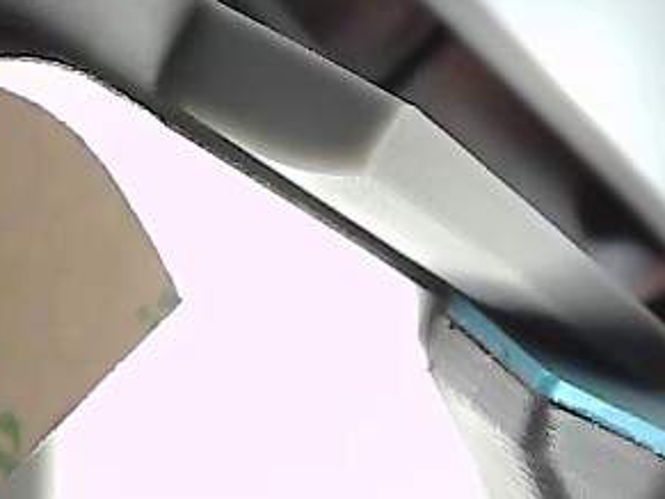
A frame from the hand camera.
What's the 3D distance the point at column 204, row 111 to the point at column 122, row 415?
A: 1.7 inches
B: 0.7 inches
C: 2.6 inches
D: 1.1 inches
D: 1.1 inches
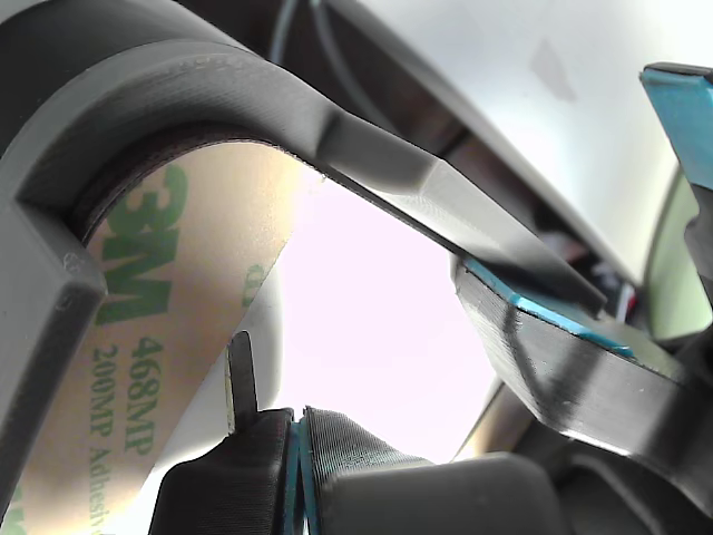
What's the 3D distance the point at column 125, row 186 to the point at column 93, row 213? Answer in inches.
0.2 inches
